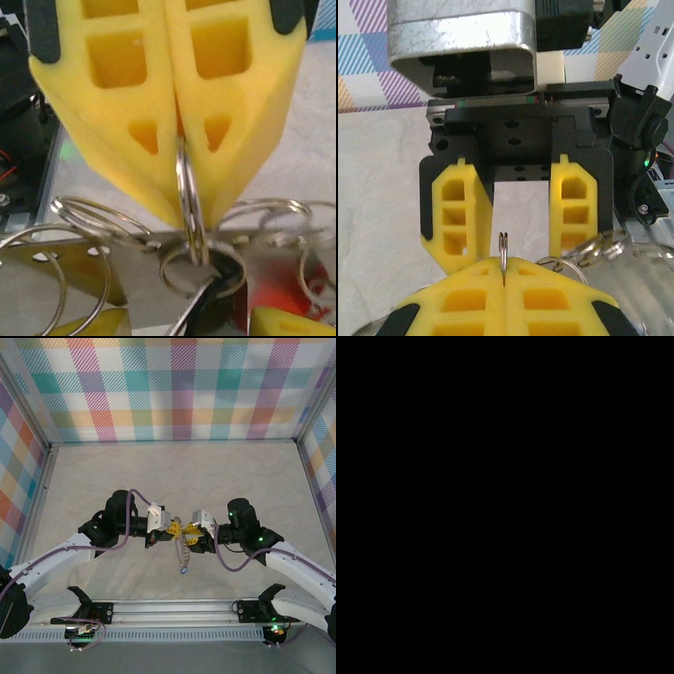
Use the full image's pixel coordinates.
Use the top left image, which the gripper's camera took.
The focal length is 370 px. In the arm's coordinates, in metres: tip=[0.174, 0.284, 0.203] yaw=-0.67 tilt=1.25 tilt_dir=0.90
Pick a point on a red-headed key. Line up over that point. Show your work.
Red-headed key: pixel (274, 303)
Where the gripper would land: (189, 327)
Error right in the image ~ 0.022 m
Error up in the image ~ 0.005 m
Image right, in the arm's axes = (cos(yaw), sin(yaw)) = (cos(-0.67), sin(-0.67)) = (0.784, -0.621)
Image up, in the arm's axes = (-sin(yaw), cos(yaw)) = (0.621, 0.784)
Move = error right * image right + error up * image up = 0.022 * (0.784, -0.621) + 0.005 * (0.621, 0.784) = (0.020, -0.010) m
Goal = tip + move = (0.174, 0.284) + (0.020, -0.010) = (0.194, 0.274) m
Length of the move = sqrt(0.020**2 + (-0.010)**2) = 0.022 m
Lined up already (within 0.02 m)? 0.022 >= 0.02, so no
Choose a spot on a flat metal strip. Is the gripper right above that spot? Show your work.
Flat metal strip: pixel (124, 258)
Where the gripper would land: (189, 327)
Error right in the image ~ -0.014 m
Error up in the image ~ 0.005 m
Image right, in the arm's axes = (cos(yaw), sin(yaw)) = (cos(-0.67), sin(-0.67)) = (0.784, -0.621)
Image up, in the arm's axes = (-sin(yaw), cos(yaw)) = (0.621, 0.784)
Move = error right * image right + error up * image up = -0.014 * (0.784, -0.621) + 0.005 * (0.621, 0.784) = (-0.008, 0.013) m
Goal = tip + move = (0.174, 0.284) + (-0.008, 0.013) = (0.166, 0.297) m
Length of the move = sqrt((-0.008)**2 + 0.013**2) = 0.015 m
Lined up (within 0.02 m)? 0.015 < 0.02, so yes
